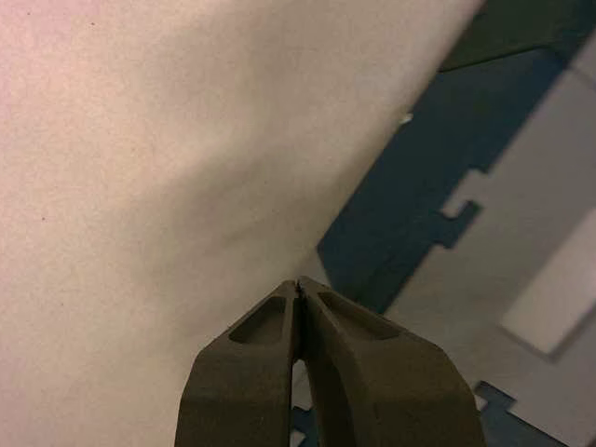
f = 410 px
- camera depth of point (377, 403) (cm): 7.0
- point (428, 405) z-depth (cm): 7.1
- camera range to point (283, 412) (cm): 6.9
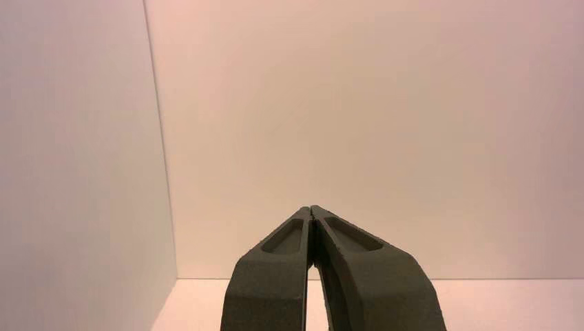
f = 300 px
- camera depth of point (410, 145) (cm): 53.2
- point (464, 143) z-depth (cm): 53.0
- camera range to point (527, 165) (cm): 54.0
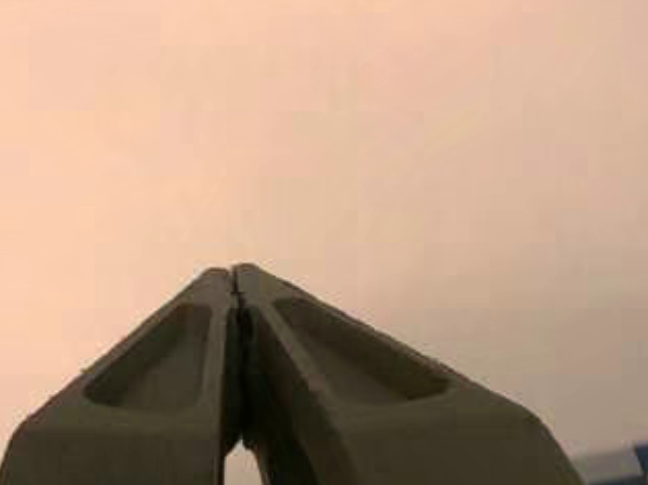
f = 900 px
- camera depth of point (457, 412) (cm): 9.2
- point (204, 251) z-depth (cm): 42.1
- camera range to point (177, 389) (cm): 9.5
